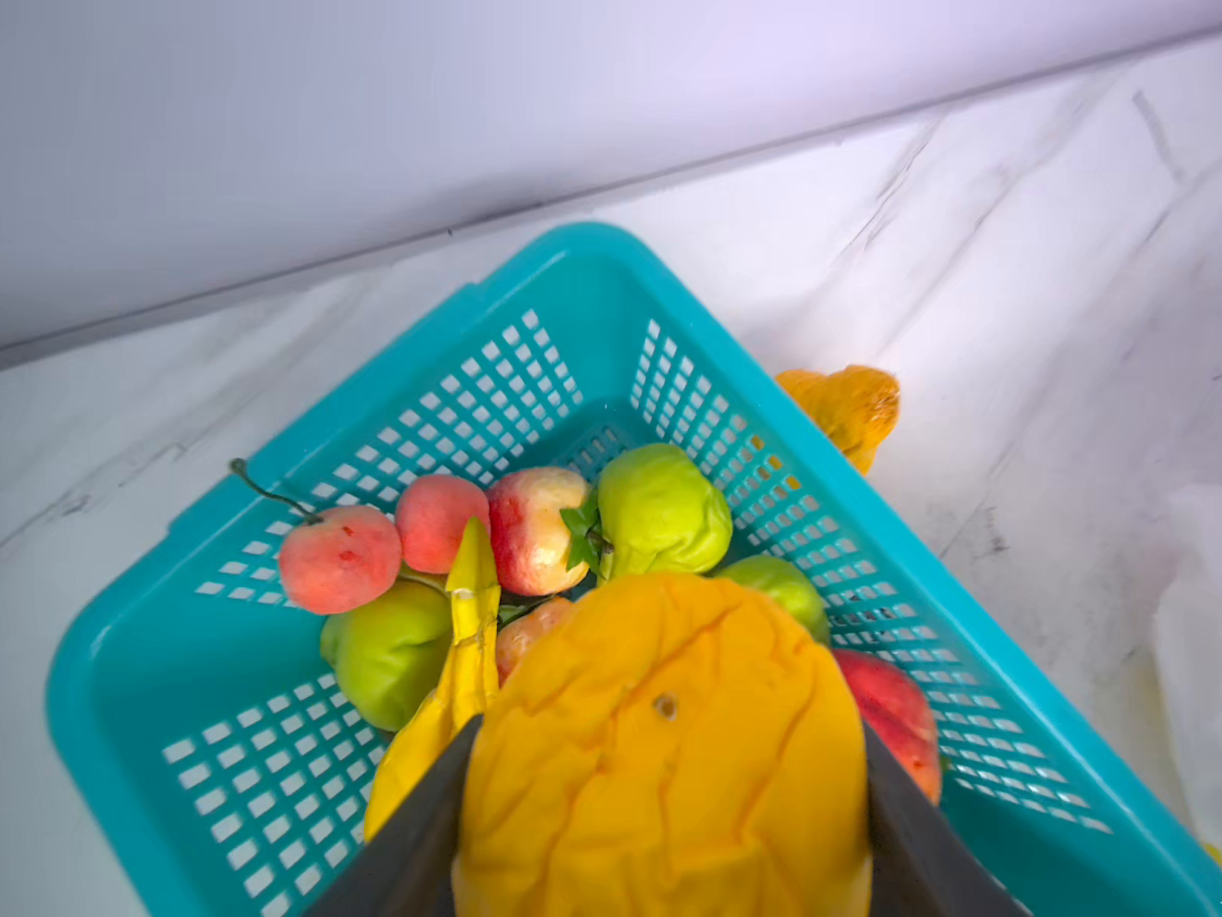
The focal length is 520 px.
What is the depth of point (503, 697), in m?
0.078
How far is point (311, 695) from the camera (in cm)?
24.3
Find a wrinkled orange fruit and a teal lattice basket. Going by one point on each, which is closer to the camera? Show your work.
Wrinkled orange fruit: at (667, 785), depth ≈ 6.7 cm
Teal lattice basket: at (219, 750), depth ≈ 19.8 cm
Comparison: 6.7 < 19.8
Closer: wrinkled orange fruit
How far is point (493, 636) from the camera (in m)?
0.210
